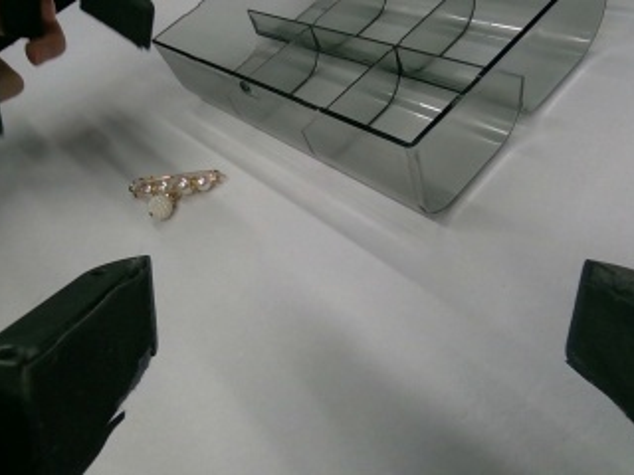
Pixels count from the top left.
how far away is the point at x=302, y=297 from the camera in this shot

around 16.5cm

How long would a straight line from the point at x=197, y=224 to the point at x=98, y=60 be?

around 25.2cm

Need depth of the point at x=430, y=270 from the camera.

around 15.5cm

